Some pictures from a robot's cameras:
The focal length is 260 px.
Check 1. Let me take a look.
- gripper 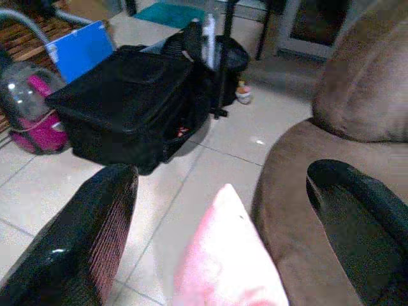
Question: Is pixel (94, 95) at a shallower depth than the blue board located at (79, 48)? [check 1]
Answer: Yes

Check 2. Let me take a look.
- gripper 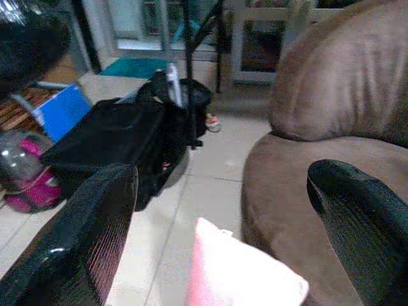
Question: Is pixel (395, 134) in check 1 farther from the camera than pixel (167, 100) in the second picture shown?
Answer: No

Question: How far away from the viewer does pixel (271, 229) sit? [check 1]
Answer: Approximately 0.459 metres

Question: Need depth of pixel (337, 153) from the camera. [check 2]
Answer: Approximately 0.681 metres

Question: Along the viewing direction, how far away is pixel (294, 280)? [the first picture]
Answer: Approximately 0.397 metres

